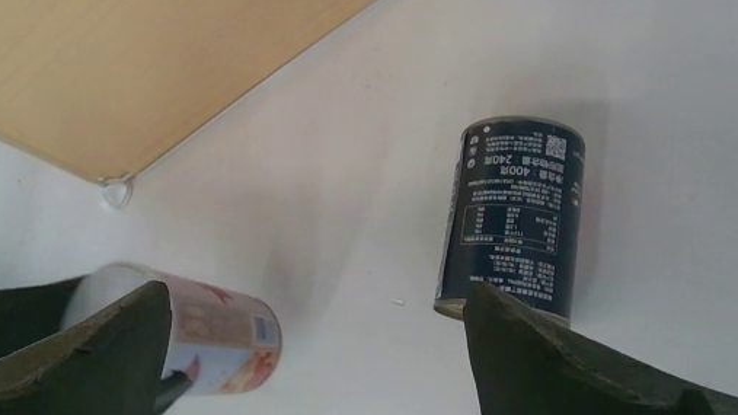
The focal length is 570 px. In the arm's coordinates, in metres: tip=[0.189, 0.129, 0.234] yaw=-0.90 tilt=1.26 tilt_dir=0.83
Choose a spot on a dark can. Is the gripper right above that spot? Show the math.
Dark can: pixel (511, 239)
Where the gripper would land: (490, 365)
Offset right in the image ≈ 0.030 m
Offset up in the image ≈ 0.057 m
Image right, in the arm's axes = (cos(yaw), sin(yaw)) = (cos(-0.90), sin(-0.90)) = (0.622, -0.783)
Image up, in the arm's axes = (-sin(yaw), cos(yaw)) = (0.783, 0.622)
Move = offset right × image right + offset up × image up = 0.030 × (0.622, -0.783) + 0.057 × (0.783, 0.622) = (0.063, 0.012) m
Goal = tip + move = (0.189, 0.129) + (0.063, 0.012) = (0.252, 0.141) m
Distance to move = √(0.063² + 0.012²) = 0.064 m
Lined up (within 0.02 m)? 0.064 ≥ 0.02, so no
